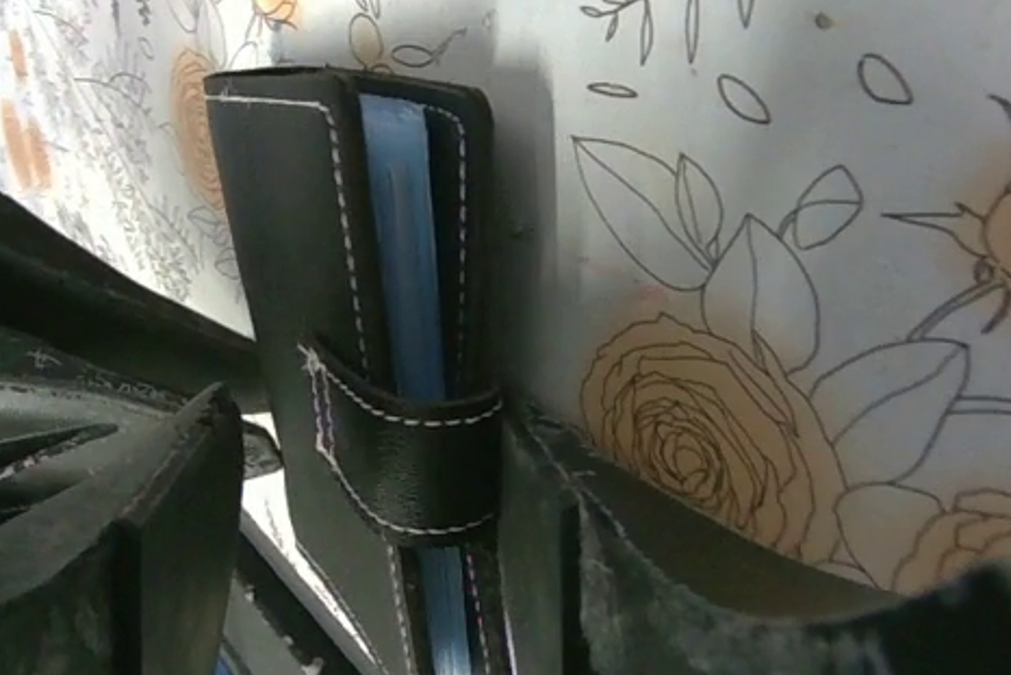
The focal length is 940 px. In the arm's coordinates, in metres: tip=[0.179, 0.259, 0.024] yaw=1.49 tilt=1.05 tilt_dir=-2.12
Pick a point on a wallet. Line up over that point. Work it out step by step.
Wallet: at (350, 148)
Spot straight below the gripper: (466, 366)
Offset right in the picture ~ 0.000 m
Offset up in the picture ~ 0.042 m
Picture right, in the arm's axes = (cos(yaw), sin(yaw)) = (cos(1.49), sin(1.49)) = (0.081, 0.997)
Picture up, in the arm's axes = (-sin(yaw), cos(yaw)) = (-0.997, 0.081)
Move = offset right * picture right + offset up * picture up = 0.000 * (0.081, 0.997) + 0.042 * (-0.997, 0.081) = (-0.042, 0.003) m
Target = tip + move = (0.179, 0.259) + (-0.042, 0.003) = (0.137, 0.262) m
Distance to move = sqrt((-0.042)**2 + 0.003**2) = 0.042 m
Lined up already (within 0.02 m)? 0.042 >= 0.02, so no
